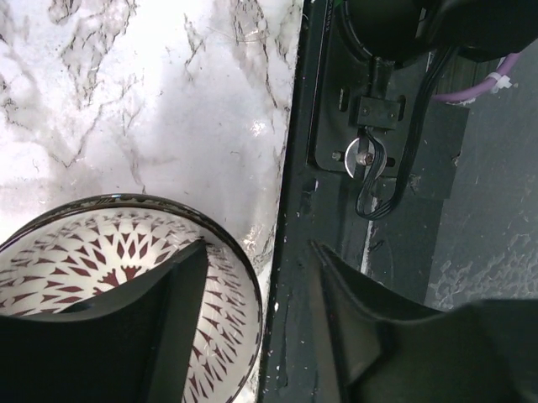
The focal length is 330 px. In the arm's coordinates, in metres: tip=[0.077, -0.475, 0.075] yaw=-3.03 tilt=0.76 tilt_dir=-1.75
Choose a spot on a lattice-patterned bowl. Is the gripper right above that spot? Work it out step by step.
Lattice-patterned bowl: pixel (109, 252)
Spot straight below the gripper: (235, 222)
Offset right in the image ≈ -0.066 m
Offset up in the image ≈ -0.005 m
Image right, in the arm's axes = (cos(yaw), sin(yaw)) = (cos(-3.03), sin(-3.03)) = (-0.994, -0.111)
Image up, in the arm's axes = (-sin(yaw), cos(yaw)) = (0.111, -0.994)
Move = offset right × image right + offset up × image up = -0.066 × (-0.994, -0.111) + (-0.005) × (0.111, -0.994) = (0.065, 0.012) m
Target = tip + move = (0.077, -0.475) + (0.065, 0.012) = (0.142, -0.463) m
Length of the move = √(0.065² + 0.012²) = 0.066 m
Lined up (within 0.02 m)? 0.066 ≥ 0.02, so no
